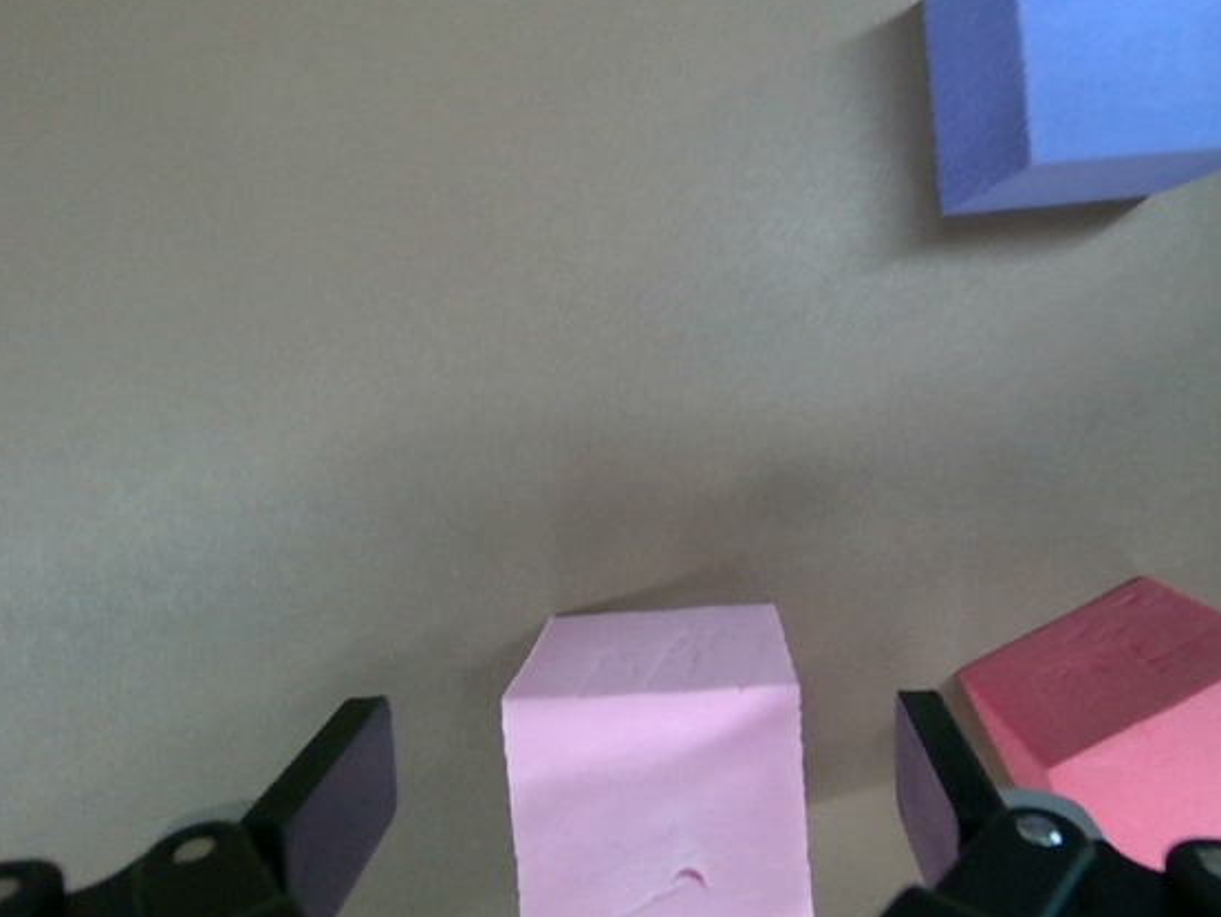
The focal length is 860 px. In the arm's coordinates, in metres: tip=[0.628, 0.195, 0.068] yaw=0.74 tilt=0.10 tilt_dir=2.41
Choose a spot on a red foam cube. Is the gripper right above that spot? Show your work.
Red foam cube: at (1173, 737)
Where the gripper would land: (653, 664)
Offset right in the image ~ 0.112 m
Offset up in the image ~ -0.015 m
Image right, in the arm's axes = (cos(yaw), sin(yaw)) = (cos(0.74), sin(0.74)) = (0.738, 0.674)
Image up, in the arm's axes = (-sin(yaw), cos(yaw)) = (-0.674, 0.738)
Move = offset right * image right + offset up * image up = 0.112 * (0.738, 0.674) + (-0.015) * (-0.674, 0.738) = (0.093, 0.064) m
Goal = tip + move = (0.628, 0.195) + (0.093, 0.064) = (0.721, 0.259) m
Length of the move = sqrt(0.093**2 + 0.064**2) = 0.113 m
Lined up (within 0.02 m)? 0.113 >= 0.02, so no
